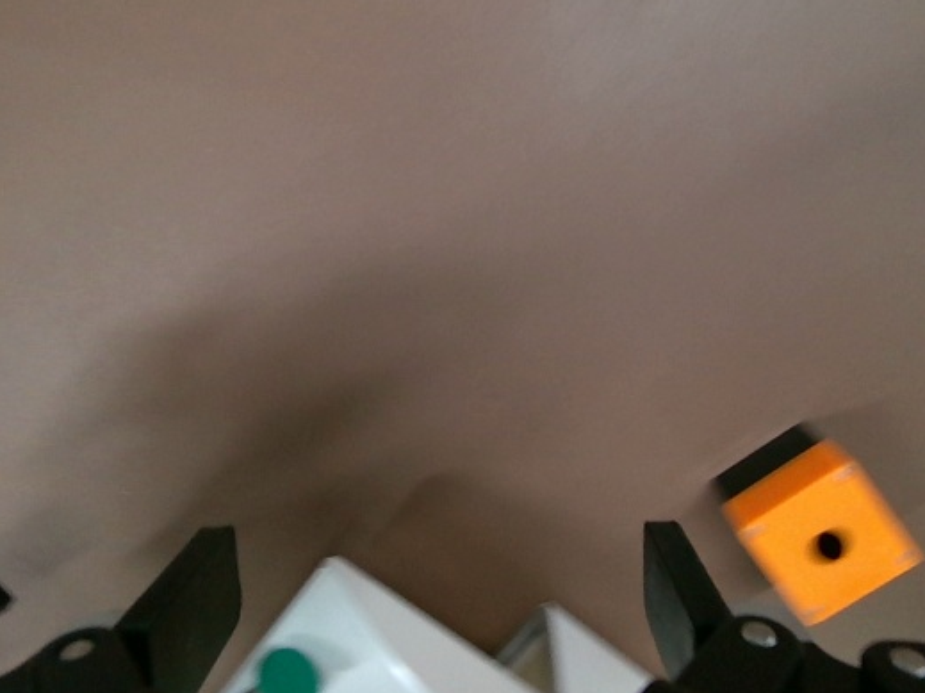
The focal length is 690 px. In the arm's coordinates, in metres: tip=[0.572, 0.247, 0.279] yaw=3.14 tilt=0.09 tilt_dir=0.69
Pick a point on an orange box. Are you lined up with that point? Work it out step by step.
Orange box: at (813, 522)
Where the gripper would land: (497, 301)
Error right in the image ≈ 0.182 m
Error up in the image ≈ -0.117 m
Image right, in the arm's axes = (cos(yaw), sin(yaw)) = (cos(3.14), sin(3.14)) = (-1.000, 0.002)
Image up, in the arm's axes = (-sin(yaw), cos(yaw)) = (-0.002, -1.000)
Move = error right × image right + error up × image up = 0.182 × (-1.000, 0.002) + (-0.117) × (-0.002, -1.000) = (-0.182, 0.117) m
New position = tip + move = (0.572, 0.247) + (-0.182, 0.117) = (0.390, 0.364) m
Length of the move = √((-0.182)² + 0.117²) = 0.216 m
Lined up (within 0.02 m)? 0.216 ≥ 0.02, so no
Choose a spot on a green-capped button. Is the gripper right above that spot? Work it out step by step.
Green-capped button: at (287, 677)
Where the gripper would land: (497, 301)
Error right in the image ≈ -0.113 m
Error up in the image ≈ -0.190 m
Image right, in the arm's axes = (cos(yaw), sin(yaw)) = (cos(3.14), sin(3.14)) = (-1.000, 0.002)
Image up, in the arm's axes = (-sin(yaw), cos(yaw)) = (-0.002, -1.000)
Move = error right × image right + error up × image up = -0.113 × (-1.000, 0.002) + (-0.190) × (-0.002, -1.000) = (0.113, 0.190) m
New position = tip + move = (0.572, 0.247) + (0.113, 0.190) = (0.685, 0.437) m
Length of the move = √(0.113² + 0.190²) = 0.221 m
Lined up (within 0.02 m)? 0.221 ≥ 0.02, so no
